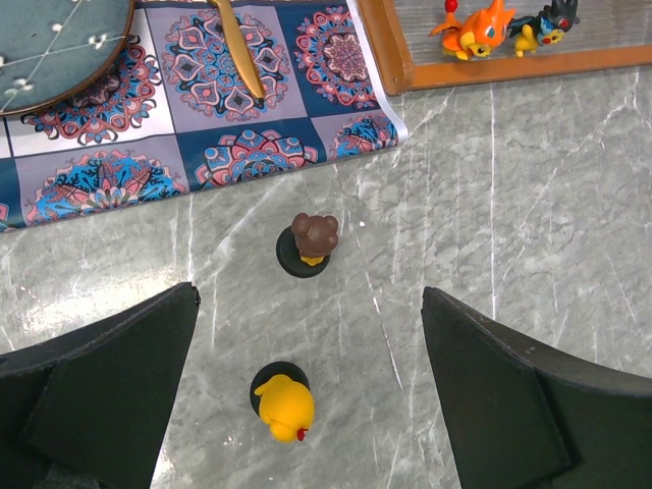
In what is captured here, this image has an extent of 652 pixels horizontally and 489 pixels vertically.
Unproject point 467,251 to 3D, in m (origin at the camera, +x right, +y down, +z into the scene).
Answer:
(0.138, 0.004, 0.386)

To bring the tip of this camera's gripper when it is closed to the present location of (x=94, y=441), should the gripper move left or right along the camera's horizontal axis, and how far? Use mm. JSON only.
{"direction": "left", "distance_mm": 43}

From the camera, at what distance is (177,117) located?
0.327 meters

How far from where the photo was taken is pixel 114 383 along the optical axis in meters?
0.091

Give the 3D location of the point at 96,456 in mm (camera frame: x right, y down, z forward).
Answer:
(-49, 45, 85)

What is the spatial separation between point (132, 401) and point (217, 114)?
285mm

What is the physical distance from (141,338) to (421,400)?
0.297 m

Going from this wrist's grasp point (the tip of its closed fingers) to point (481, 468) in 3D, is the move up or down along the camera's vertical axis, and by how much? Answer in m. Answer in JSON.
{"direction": "down", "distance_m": 0.033}

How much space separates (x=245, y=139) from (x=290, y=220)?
7.9cm

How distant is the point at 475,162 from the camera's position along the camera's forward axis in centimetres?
40.8

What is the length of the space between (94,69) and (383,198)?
0.254m

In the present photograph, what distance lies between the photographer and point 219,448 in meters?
0.295

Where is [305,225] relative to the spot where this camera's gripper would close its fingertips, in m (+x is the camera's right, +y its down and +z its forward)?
(-0.008, -0.033, 0.134)

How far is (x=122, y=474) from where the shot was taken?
96mm

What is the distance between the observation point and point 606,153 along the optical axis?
0.466m

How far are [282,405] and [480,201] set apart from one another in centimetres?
27.7

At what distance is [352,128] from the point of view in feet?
1.189

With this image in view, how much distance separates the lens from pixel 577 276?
0.419 m

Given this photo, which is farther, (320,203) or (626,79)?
(626,79)

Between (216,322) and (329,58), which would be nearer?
(216,322)

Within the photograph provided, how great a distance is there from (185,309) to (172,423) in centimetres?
19.7

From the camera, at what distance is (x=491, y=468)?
0.283ft

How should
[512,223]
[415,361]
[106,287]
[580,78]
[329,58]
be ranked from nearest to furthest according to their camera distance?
[106,287] → [415,361] → [329,58] → [512,223] → [580,78]

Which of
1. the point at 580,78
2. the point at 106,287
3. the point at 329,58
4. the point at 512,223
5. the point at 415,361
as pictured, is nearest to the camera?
the point at 106,287

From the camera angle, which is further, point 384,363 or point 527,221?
point 527,221

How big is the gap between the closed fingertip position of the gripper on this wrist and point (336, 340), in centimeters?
19.5

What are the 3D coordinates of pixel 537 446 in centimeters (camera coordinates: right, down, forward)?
(3.6, 3.4, 6.8)
